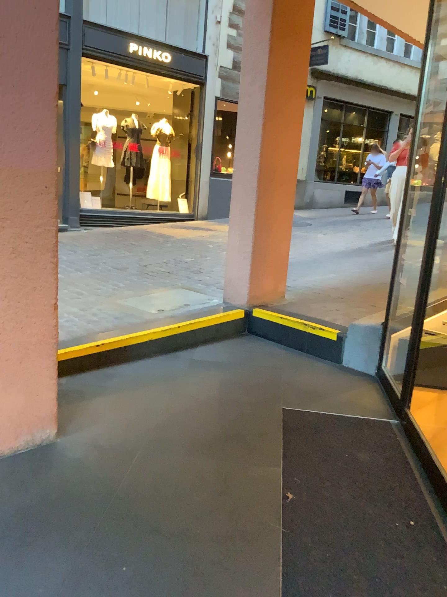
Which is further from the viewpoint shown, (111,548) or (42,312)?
(42,312)

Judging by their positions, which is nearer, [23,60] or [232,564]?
[232,564]

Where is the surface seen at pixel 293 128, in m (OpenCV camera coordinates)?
(0.54, -1.24, 3.77)

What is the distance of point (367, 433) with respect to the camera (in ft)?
7.84

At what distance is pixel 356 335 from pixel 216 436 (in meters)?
1.38

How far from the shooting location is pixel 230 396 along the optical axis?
272cm

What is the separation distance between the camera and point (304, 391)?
285 centimetres

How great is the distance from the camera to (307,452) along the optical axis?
7.17 feet

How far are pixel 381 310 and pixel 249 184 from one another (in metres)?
1.40

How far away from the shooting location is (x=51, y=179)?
1.89m

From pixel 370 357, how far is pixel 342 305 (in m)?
0.83

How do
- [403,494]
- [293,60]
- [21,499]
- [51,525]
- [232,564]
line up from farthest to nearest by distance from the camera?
[293,60]
[403,494]
[21,499]
[51,525]
[232,564]

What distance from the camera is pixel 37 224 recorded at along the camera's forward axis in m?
1.88

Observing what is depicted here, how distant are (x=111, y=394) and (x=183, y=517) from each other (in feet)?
3.52

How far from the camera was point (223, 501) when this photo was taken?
1798 mm

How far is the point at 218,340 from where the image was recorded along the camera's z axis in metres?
3.65

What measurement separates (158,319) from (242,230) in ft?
3.25

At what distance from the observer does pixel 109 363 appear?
9.92 ft

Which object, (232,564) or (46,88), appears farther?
(46,88)

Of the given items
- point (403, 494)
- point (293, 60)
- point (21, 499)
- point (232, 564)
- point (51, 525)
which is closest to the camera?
point (232, 564)

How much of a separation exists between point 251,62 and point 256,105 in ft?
0.96

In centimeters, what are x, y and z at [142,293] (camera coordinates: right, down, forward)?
(-69, 2, 426)

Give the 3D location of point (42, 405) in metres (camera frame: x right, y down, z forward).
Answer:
(-0.74, 0.47, 2.05)
